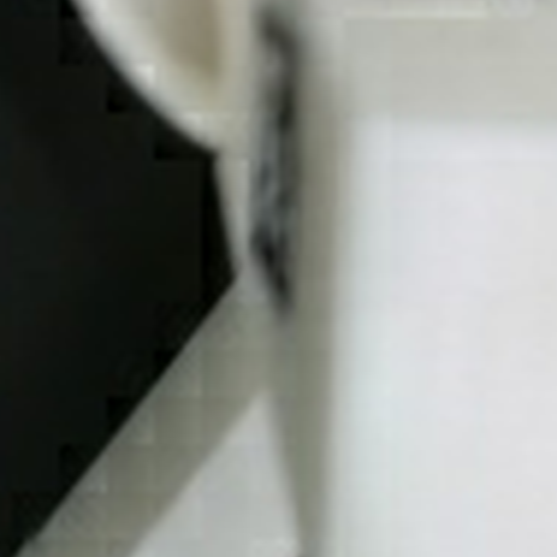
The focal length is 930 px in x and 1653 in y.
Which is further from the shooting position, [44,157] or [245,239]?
[44,157]

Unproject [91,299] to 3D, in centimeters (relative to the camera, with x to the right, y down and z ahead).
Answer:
(-3.7, 0.2, 18.2)

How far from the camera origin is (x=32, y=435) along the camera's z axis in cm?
18.3

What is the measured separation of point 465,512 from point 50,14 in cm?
10.1

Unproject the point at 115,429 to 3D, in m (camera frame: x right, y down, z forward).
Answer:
(-0.033, 0.017, 0.188)

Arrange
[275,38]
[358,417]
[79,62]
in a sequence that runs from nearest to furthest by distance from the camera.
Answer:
1. [358,417]
2. [275,38]
3. [79,62]

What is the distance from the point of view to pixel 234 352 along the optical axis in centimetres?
17.4

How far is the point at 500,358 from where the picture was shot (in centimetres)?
10.2

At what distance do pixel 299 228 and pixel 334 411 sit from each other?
16mm

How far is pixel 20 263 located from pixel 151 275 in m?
0.025

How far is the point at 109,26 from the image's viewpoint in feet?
0.476

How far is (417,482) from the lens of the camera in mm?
102

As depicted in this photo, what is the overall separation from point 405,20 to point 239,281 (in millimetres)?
82

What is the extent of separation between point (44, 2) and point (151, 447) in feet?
0.165

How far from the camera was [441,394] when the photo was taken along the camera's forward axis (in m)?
0.101

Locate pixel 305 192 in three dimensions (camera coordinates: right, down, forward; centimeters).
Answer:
(0.3, -0.6, 11.0)

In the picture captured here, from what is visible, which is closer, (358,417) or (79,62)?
(358,417)

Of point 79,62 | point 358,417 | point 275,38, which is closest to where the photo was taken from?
point 358,417

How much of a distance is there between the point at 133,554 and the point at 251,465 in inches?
0.89

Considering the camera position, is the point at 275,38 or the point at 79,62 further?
the point at 79,62

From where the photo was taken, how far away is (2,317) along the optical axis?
17.8cm

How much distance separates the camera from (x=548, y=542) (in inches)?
4.12

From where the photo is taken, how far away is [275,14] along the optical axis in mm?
122
